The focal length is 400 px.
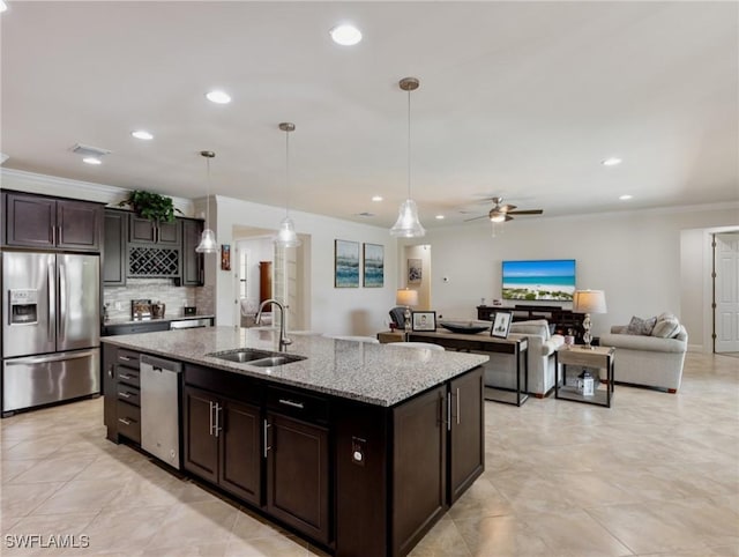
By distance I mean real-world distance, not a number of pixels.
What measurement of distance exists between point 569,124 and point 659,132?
0.85 m

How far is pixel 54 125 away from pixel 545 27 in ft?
11.5

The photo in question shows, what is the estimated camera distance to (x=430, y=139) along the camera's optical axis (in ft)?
11.3

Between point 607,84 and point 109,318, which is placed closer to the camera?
point 607,84

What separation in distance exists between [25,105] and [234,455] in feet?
9.08

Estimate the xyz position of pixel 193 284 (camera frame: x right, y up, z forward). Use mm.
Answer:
(-2545, -92, 5781)

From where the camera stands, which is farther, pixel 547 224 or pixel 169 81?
pixel 547 224

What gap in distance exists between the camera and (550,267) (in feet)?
25.4

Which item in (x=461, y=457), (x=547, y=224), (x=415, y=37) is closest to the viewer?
(x=415, y=37)

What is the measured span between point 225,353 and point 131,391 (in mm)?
1009

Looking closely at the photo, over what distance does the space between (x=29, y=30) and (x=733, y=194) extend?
7.77 m

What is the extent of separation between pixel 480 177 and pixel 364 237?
13.7 ft

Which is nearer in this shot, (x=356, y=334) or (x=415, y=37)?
(x=415, y=37)

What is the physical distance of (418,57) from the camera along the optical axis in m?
2.18

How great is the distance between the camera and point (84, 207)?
4.54 meters

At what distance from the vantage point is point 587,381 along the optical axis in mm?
4641

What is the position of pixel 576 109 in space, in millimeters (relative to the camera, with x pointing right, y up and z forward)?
(1482, 1209, 2859)

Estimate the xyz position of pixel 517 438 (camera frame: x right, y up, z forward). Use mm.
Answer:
(1292, -1392, 3482)

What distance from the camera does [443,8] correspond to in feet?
5.85

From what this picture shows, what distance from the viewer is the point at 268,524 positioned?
228 centimetres

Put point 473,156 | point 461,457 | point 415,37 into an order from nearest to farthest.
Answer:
1. point 415,37
2. point 461,457
3. point 473,156

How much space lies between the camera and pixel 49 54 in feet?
7.09

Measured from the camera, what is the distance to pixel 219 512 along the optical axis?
2.41 metres
